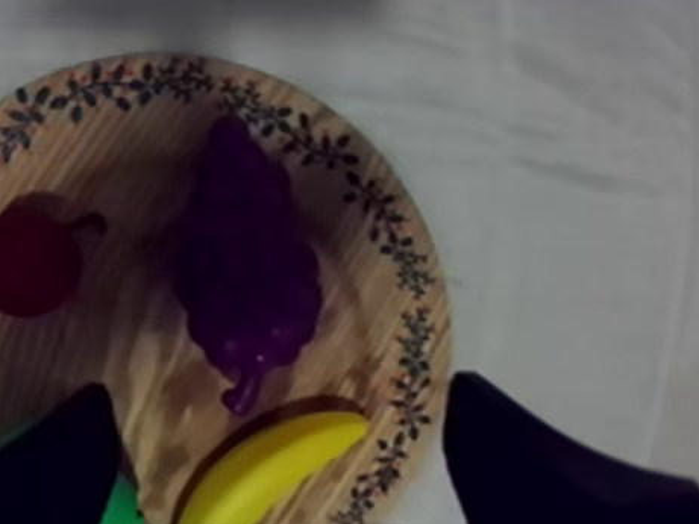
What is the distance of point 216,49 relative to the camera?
0.854 ft

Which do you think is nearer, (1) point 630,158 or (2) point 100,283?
(2) point 100,283

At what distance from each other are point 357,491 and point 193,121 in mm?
217

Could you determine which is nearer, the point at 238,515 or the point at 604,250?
the point at 238,515

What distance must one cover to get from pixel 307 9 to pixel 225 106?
0.066 metres

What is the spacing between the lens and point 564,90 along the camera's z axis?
1.101 feet

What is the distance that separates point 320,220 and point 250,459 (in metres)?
0.122

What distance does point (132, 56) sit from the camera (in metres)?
0.243

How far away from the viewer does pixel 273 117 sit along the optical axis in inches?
10.70

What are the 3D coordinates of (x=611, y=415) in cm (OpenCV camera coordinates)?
(19.5, 11.3, 39.5)

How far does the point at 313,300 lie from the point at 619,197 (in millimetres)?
232

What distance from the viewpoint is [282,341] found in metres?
0.247

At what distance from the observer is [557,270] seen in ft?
1.156

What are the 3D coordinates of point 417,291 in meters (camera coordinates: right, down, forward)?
(0.036, 0.016, 0.311)

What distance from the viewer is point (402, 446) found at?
322mm

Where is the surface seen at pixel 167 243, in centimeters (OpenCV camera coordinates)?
(-8.5, -0.9, 26.6)

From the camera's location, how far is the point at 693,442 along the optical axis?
1.322ft

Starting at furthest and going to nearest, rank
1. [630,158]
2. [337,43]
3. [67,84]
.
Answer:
[630,158], [337,43], [67,84]

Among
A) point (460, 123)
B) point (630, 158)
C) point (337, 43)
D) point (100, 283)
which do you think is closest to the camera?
point (100, 283)

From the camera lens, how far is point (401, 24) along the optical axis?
29.2 centimetres

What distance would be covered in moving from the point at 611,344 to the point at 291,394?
0.229m

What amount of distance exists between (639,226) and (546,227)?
0.087 meters

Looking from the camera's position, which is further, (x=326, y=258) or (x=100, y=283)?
(x=326, y=258)
